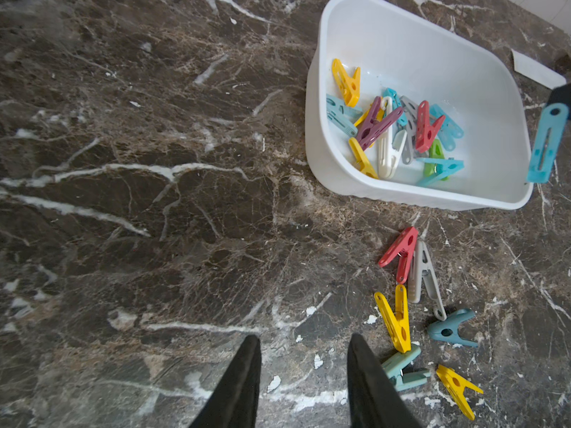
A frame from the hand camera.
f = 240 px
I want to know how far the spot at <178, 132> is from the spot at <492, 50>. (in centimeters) I get 48.6cm.
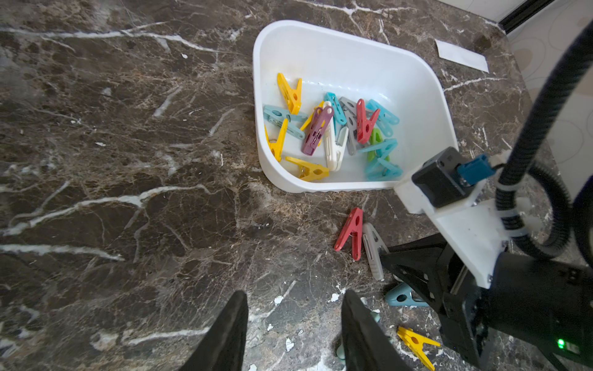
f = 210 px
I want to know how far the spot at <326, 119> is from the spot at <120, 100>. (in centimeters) I get 20.5cm.
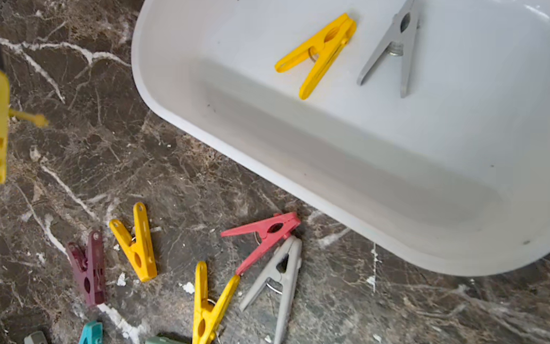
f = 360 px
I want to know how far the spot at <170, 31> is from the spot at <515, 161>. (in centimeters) I get 22.3cm.
